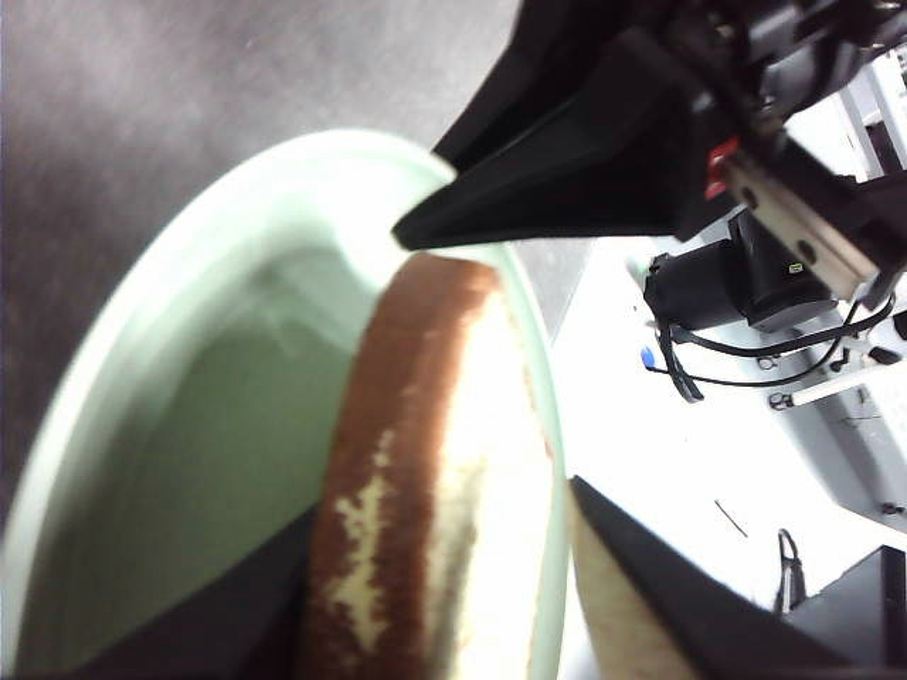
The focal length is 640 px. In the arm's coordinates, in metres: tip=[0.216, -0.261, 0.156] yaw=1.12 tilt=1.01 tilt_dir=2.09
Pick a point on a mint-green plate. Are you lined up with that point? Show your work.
Mint-green plate: pixel (180, 446)
Where the gripper would land, going straight down: (469, 495)
Gap right in the image ~ -0.032 m
Gap up in the image ~ 0.019 m
Image right, in the arm's axes = (cos(yaw), sin(yaw)) = (cos(1.12), sin(1.12)) = (0.436, 0.900)
Image up, in the arm's axes = (-sin(yaw), cos(yaw)) = (-0.900, 0.436)
Move = gap right * image right + gap up * image up = -0.032 * (0.436, 0.900) + 0.019 * (-0.900, 0.436) = (-0.031, -0.021) m
Goal = tip + move = (0.216, -0.261) + (-0.031, -0.021) = (0.185, -0.282) m
Length of the move = sqrt((-0.031)**2 + (-0.021)**2) = 0.037 m
Lined up (within 0.02 m)? 0.037 >= 0.02, so no
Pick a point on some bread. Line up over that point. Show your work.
Bread: pixel (427, 548)
Where the gripper would land, going straight down: (469, 495)
Gap right in the image ~ -0.031 m
Gap up in the image ~ -0.014 m
Image right, in the arm's axes = (cos(yaw), sin(yaw)) = (cos(1.12), sin(1.12)) = (0.436, 0.900)
Image up, in the arm's axes = (-sin(yaw), cos(yaw)) = (-0.900, 0.436)
Move = gap right * image right + gap up * image up = -0.031 * (0.436, 0.900) + (-0.014) * (-0.900, 0.436) = (-0.001, -0.034) m
Goal = tip + move = (0.216, -0.261) + (-0.001, -0.034) = (0.215, -0.295) m
Length of the move = sqrt((-0.001)**2 + (-0.034)**2) = 0.034 m
Lined up before the move (within 0.02 m)? 0.034 >= 0.02, so no
